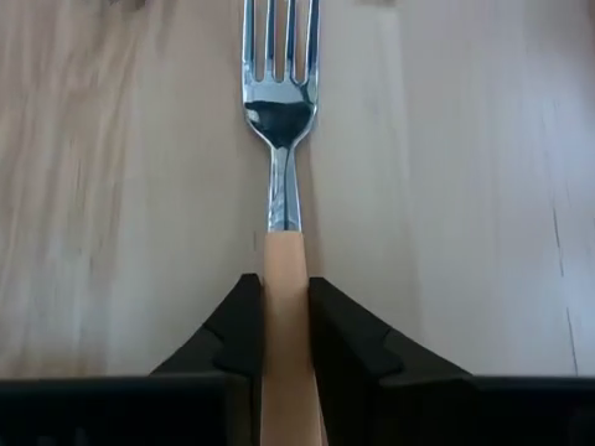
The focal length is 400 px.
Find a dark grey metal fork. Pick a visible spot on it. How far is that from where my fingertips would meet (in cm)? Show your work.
Where the fingertips would meet: at (285, 297), depth ≈ 11.0 cm
Dark grey metal fork: at (278, 99), depth ≈ 11.3 cm
Forward = object depth − fingertip depth = 11.3 − 11.0 = 0.3 cm
Right of the fingertips ≈ -0.2 cm
Down from the fingertips ≈ -5.5 cm
Straight-line distance = √(forward² + right² + down²) = √(0.3² + (-0.2)² + (-5.5)²) = 5.5 cm
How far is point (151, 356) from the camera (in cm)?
9.9
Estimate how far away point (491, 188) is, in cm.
11.7
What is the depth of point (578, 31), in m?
0.132
